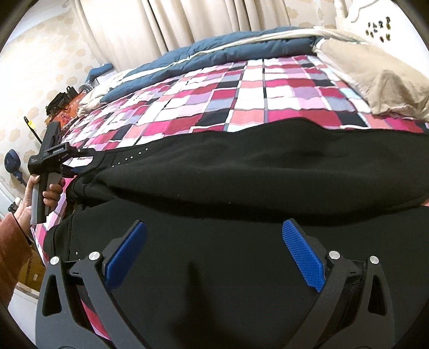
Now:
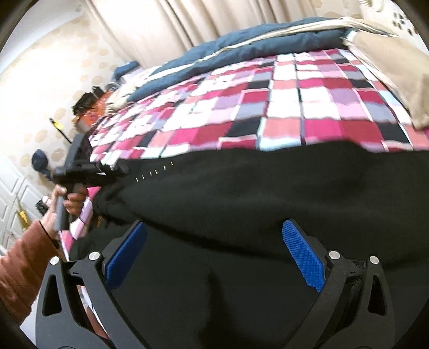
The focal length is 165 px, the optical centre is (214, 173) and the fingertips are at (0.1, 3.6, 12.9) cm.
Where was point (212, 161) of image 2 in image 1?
[184, 142]
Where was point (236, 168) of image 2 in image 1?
[207, 144]
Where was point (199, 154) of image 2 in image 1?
[173, 138]
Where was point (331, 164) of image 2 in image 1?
[290, 136]
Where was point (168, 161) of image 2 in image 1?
[143, 148]
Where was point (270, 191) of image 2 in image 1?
[238, 158]
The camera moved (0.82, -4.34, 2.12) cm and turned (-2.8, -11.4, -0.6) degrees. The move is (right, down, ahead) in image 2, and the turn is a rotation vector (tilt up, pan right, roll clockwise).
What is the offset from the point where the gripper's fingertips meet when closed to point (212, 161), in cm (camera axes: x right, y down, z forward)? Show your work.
Match in image 1: (184, 142)
Lens distortion: small
Corrected for the turn = (184, 142) rotated by (2.8, 11.4, 0.6) degrees = (217, 134)
Parallax in y = 134 - 161 = -27 px
Pixels from centre = 134 - 173 = -39 px
Depth = (focal length * move down - pixels from centre * move ahead) / parallax = (165 * (-4.34) - (-39) * 2.12) / (-27) = (-716.1 - (-82.68)) / (-27) = -633.42 / (-27) = 23.5 cm
Right of the camera = (x - centre x) * depth / focal length = (212 - 214) * 23.5 / 165 = -0.3 cm
Down from the camera = (y - centre y) * depth / focal length = (161 - 173) * 23.5 / 165 = -1.7 cm
From the fingertips = (right, down, depth) - fingertips = (-0.3, -1.7, 23.5) - (0.1, 3.6, 12.9) = (-0.4, -5.3, 10.6) cm
Between the fingers? no
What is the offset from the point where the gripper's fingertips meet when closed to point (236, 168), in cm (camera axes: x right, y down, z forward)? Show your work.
Match in image 1: (207, 144)
Lens distortion: small
Corrected for the turn = (207, 144) rotated by (2.8, 11.4, 0.6) degrees = (241, 135)
Parallax in y = 135 - 168 = -33 px
Pixels from centre = 135 - 173 = -38 px
Depth = (focal length * move down - pixels from centre * move ahead) / parallax = (165 * (-4.34) - (-38) * 2.12) / (-33) = (-716.1 - (-80.56)) / (-33) = -635.54 / (-33) = 19.3 cm
Right of the camera = (x - centre x) * depth / focal length = (236 - 214) * 19.3 / 165 = 2.6 cm
Down from the camera = (y - centre y) * depth / focal length = (168 - 173) * 19.3 / 165 = -0.6 cm
From the fingertips = (right, down, depth) - fingertips = (2.6, -0.6, 19.3) - (0.1, 3.6, 12.9) = (2.5, -4.2, 6.4) cm
Between the fingers? no
